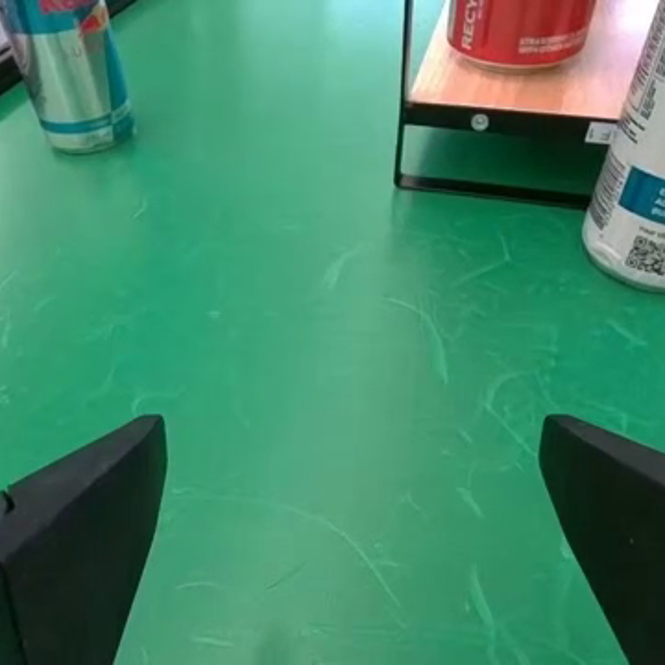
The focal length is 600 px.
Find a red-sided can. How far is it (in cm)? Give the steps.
Position in the image: (508, 34)
Edges: (449, 34), (586, 34)
Apparent size = 586 − 449 = 137 px
True size ≈ 6.4 cm
Depth = focal length × true size ÷ apparent size = 600 × 6.4 ÷ 137 = 28.0 cm
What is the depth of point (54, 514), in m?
0.07
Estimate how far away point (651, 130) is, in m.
0.21
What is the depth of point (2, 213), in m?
0.31
